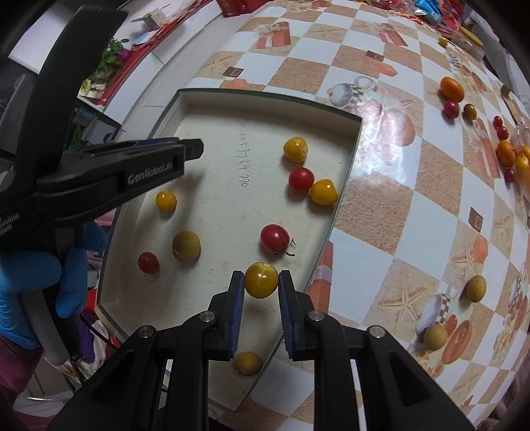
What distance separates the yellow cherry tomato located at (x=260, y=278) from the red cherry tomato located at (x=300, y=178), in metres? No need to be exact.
0.09 metres.

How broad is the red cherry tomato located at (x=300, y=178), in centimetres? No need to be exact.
2 centimetres.

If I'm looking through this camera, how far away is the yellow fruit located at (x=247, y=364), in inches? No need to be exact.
6 inches.

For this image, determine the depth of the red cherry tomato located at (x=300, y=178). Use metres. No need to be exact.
0.16 metres.

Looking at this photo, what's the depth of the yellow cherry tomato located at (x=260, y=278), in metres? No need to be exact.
0.11 metres.

